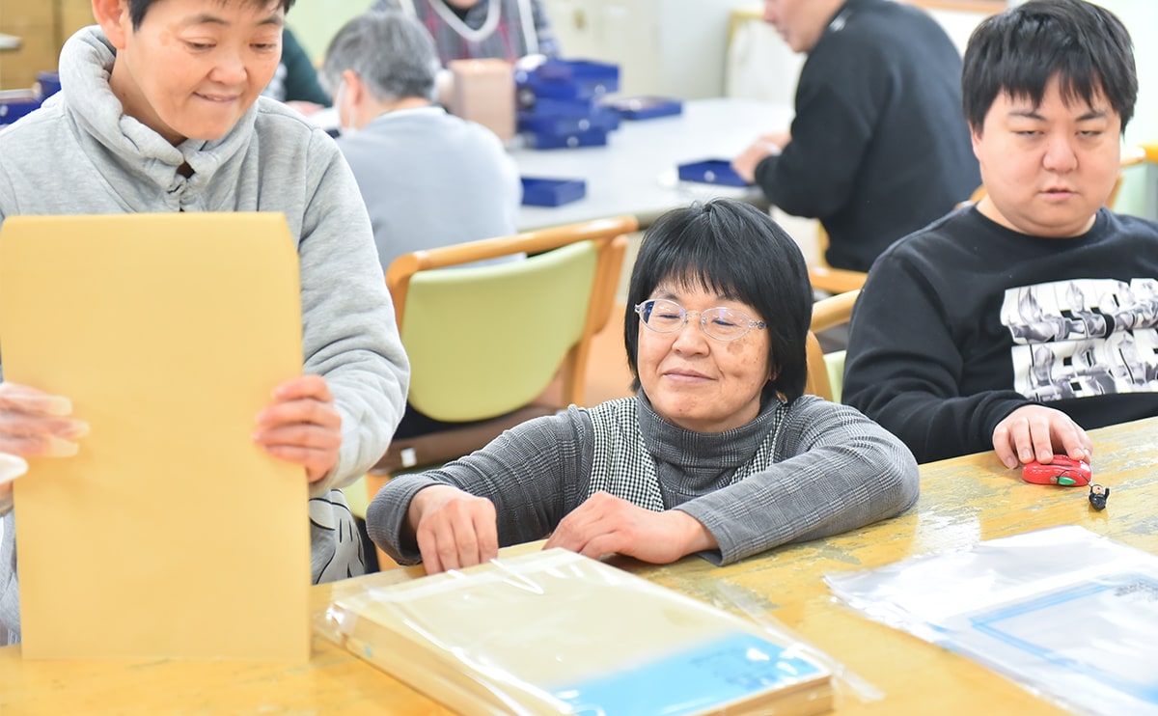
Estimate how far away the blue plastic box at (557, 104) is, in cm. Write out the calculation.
Edge pixels: (517, 98), (597, 108)
Actual span ≈ 23.3 cm
Span in the image = √((597 − 517)² + (108 − 98)²) = 81 px
Focal length ≈ 1320 px
Depth = focal length × actual span / span in the image = 1320 × 23.3 / 81 = 379.7 cm
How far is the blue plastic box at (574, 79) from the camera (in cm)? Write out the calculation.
Edge pixels: (516, 79), (619, 79)
Actual span ≈ 30.1 cm
Span in the image = 619 − 516 = 103 px
Depth = focal length × actual span / span in the image = 1320 × 30.1 / 103 = 385.7 cm
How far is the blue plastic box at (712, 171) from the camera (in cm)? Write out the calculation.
Edge pixels: (678, 175), (748, 183)
Actual span ≈ 17.9 cm
Span in the image = √((748 − 678)² + (183 − 175)²) = 70 px
Depth = focal length × actual span / span in the image = 1320 × 17.9 / 70 = 337.5 cm
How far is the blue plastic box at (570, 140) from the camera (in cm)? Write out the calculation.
Edge pixels: (525, 142), (607, 137)
Actual span ≈ 23.9 cm
Span in the image = √((607 − 525)² + (142 − 137)²) = 82 px
Depth = focal length × actual span / span in the image = 1320 × 23.9 / 82 = 384.7 cm
